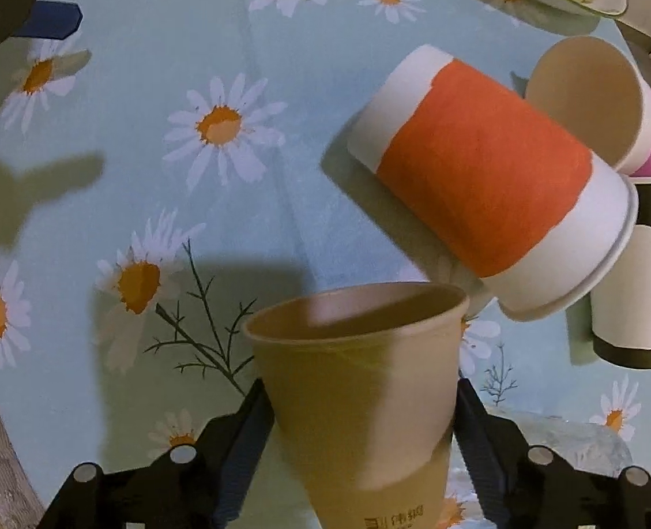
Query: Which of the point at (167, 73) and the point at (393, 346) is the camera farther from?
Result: The point at (167, 73).
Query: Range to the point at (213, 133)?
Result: 144 mm.
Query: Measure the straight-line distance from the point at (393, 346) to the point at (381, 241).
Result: 79 mm.
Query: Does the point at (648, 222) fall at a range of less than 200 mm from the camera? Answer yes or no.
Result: Yes.
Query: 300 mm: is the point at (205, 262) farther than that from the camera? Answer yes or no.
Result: No.
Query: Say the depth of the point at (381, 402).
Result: 80 mm.
